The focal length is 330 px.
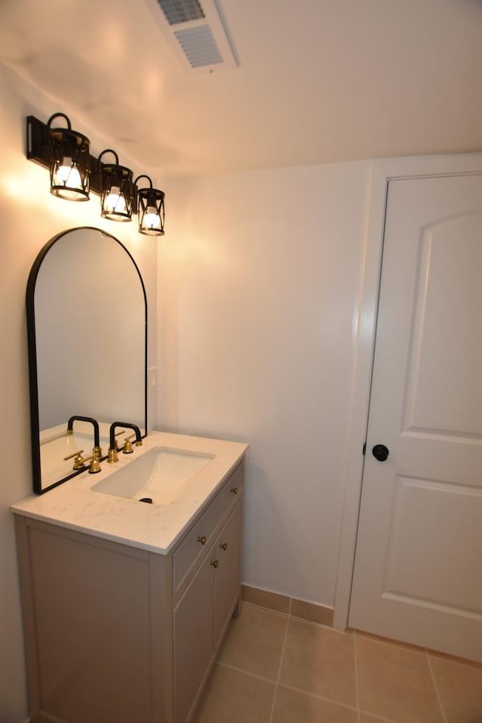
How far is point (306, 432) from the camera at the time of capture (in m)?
1.63

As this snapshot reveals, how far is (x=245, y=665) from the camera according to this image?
149cm

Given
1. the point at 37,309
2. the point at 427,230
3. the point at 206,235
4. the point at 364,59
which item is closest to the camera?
the point at 364,59

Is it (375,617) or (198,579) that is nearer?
(198,579)

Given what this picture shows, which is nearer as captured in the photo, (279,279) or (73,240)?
(73,240)

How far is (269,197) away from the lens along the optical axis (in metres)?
1.57

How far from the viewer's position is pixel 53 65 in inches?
37.0

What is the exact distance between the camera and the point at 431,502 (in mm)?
1520

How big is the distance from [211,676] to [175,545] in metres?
0.95

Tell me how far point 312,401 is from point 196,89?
4.26 ft

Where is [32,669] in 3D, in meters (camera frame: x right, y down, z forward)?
(-0.73, 1.07, 1.15)

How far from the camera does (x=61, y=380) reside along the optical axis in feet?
4.10

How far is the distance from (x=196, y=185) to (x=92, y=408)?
120 cm

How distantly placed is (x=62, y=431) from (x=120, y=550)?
20.8 inches

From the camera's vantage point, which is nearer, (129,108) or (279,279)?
(129,108)

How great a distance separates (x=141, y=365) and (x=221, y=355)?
428 millimetres

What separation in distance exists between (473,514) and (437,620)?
559mm

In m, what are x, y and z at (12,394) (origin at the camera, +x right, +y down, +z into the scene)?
(-0.73, 0.10, 1.05)

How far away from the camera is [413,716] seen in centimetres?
131

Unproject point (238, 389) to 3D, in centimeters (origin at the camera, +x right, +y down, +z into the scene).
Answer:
(-1, 15, 172)

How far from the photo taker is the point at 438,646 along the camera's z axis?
5.14 ft

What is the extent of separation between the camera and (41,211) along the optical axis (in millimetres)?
1094

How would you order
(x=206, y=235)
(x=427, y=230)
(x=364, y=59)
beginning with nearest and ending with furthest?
(x=364, y=59)
(x=427, y=230)
(x=206, y=235)
